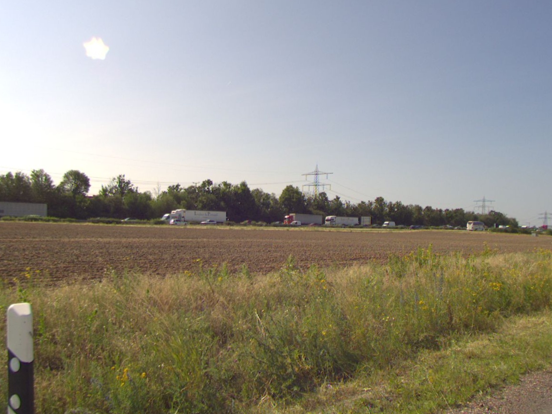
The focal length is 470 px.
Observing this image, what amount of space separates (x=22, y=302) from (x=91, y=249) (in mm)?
11744

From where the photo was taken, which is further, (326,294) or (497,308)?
(497,308)

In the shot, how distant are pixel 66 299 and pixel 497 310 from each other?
23.7 ft

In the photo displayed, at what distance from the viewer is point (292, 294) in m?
7.29

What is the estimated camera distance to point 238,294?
6866 millimetres

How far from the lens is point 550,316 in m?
8.50

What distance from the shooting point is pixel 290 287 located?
302 inches

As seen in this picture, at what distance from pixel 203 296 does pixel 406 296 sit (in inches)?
135

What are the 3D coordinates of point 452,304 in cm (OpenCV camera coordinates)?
(283, 151, 775)

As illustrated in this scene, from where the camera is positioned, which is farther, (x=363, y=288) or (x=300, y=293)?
(x=363, y=288)

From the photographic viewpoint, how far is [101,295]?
19.1 feet

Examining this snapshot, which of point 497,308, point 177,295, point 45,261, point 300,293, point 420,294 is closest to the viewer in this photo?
point 177,295

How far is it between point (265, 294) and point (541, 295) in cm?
739

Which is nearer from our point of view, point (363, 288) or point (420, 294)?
point (363, 288)

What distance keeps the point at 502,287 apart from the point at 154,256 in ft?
31.1

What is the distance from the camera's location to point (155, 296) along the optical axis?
6.27m

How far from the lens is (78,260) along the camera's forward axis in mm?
12062

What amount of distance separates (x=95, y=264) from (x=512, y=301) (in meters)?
9.44

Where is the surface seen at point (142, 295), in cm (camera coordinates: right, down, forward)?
(-178, 112, 611)

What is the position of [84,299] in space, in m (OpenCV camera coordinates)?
(-2.36, 1.09, 5.62)

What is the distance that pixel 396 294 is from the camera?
768 cm

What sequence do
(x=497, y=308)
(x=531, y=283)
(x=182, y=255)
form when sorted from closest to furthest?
(x=497, y=308) → (x=531, y=283) → (x=182, y=255)

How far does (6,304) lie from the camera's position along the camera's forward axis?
521 cm
